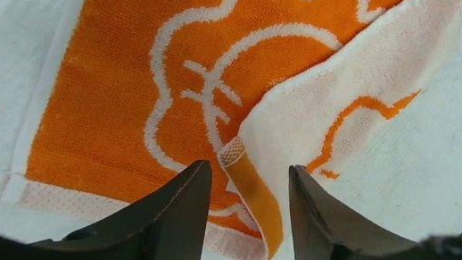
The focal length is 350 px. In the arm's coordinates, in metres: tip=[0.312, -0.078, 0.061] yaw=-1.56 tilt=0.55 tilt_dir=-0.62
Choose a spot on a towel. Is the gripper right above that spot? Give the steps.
Towel: pixel (253, 42)
Spot straight below the gripper: (233, 145)
Gap right in the image ≈ 0.017 m
Gap up in the image ≈ 0.045 m
Image right, in the arm's axes = (cos(yaw), sin(yaw)) = (cos(-1.56), sin(-1.56)) = (0.011, -1.000)
Image up, in the arm's axes = (-sin(yaw), cos(yaw)) = (1.000, 0.011)
Move = gap right × image right + gap up × image up = 0.017 × (0.011, -1.000) + 0.045 × (1.000, 0.011) = (0.045, -0.017) m
Goal = tip + move = (0.312, -0.078) + (0.045, -0.017) = (0.357, -0.095) m
Length of the move = √(0.045² + (-0.017)²) = 0.048 m
Lined up (within 0.02 m)? 0.048 ≥ 0.02, so no
